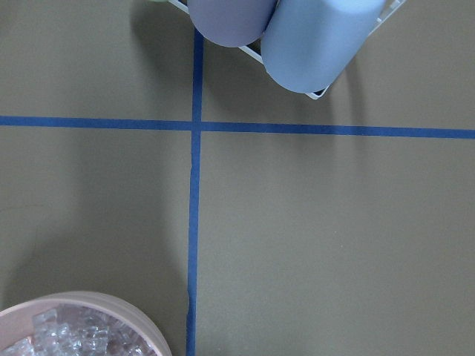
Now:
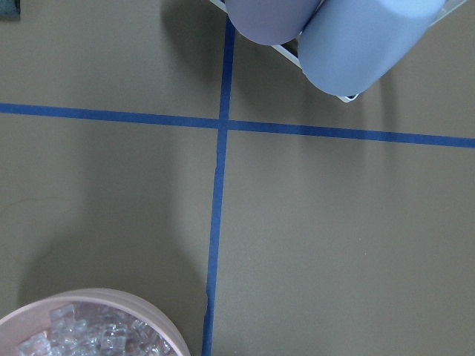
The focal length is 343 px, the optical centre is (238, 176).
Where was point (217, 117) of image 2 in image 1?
[190, 119]
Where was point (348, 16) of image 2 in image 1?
[298, 15]
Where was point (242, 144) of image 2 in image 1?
[216, 145]
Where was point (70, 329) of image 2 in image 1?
[52, 333]
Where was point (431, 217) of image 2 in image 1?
[404, 207]
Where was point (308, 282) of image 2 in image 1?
[287, 277]
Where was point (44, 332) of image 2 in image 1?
[28, 338]
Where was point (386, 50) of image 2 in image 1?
[336, 45]
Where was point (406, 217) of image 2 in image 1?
[379, 208]
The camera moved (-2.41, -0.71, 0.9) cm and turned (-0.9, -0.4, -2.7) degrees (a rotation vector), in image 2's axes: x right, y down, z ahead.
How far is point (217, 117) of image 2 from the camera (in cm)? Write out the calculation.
In image 1: (190, 119)
Lens distortion: small
Without the rotation = (190, 119) rotated by (0.9, 0.4, 2.7) degrees = (195, 111)
Parallax in x = 195 - 217 = -22 px
Pixels from centre = 195 - 238 = -43 px
Depth = (focal length * move right - pixels from centre * move ahead) / parallax = (343 * (-2.41) - (-43) * 0.9) / (-22) = (-826.63 - (-38.7)) / (-22) = -787.93 / (-22) = 35.8 cm
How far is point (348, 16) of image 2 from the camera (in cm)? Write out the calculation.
In image 1: (298, 15)
Lens distortion: small
Without the rotation = (298, 15) rotated by (0.9, 0.4, 2.7) degrees = (309, 11)
Parallax in x = 309 - 348 = -39 px
Pixels from centre = 309 - 238 = 71 px
Depth = (focal length * move right - pixels from centre * move ahead) / parallax = (343 * (-2.41) - 71 * 0.9) / (-39) = (-826.63 - 63.9) / (-39) = -890.53 / (-39) = 22.8 cm
